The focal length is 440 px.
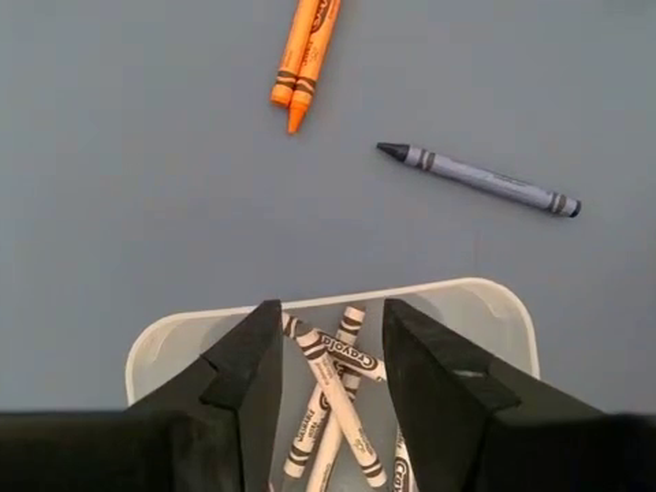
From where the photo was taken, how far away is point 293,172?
201 mm

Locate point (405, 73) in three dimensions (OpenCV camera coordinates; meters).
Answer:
(0.034, -0.078, 0.203)

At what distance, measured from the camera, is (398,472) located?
0.197 m

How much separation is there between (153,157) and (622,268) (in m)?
0.220

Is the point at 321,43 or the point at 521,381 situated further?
the point at 321,43

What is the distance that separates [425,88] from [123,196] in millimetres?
146

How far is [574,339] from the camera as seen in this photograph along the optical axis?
0.211 meters

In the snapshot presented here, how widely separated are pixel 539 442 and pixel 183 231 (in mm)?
175

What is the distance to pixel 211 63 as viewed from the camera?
19.8 cm

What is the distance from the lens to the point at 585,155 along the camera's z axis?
0.209 meters

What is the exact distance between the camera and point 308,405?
20.0 cm

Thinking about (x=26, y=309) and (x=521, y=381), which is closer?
(x=521, y=381)

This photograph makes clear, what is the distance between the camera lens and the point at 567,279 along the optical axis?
0.689 feet

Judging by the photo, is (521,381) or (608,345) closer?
(521,381)

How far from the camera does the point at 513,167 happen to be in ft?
0.679

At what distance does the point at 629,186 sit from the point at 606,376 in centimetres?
8.7

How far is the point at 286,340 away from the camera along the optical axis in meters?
0.199

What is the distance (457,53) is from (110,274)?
0.187 m

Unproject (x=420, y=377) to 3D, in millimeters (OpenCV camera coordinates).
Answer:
(17, 25, 86)

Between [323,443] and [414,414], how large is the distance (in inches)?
4.52

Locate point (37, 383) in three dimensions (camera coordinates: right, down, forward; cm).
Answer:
(-13.7, 6.5, 19.8)
